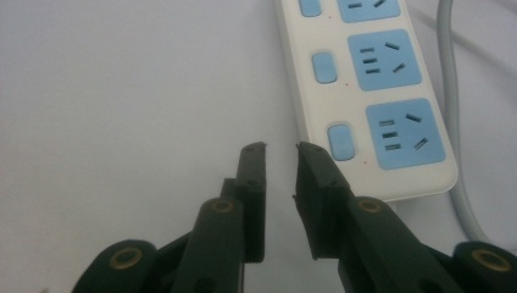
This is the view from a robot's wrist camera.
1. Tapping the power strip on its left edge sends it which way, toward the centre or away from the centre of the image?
Away from the centre.
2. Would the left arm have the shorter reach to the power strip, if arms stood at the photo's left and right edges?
No.
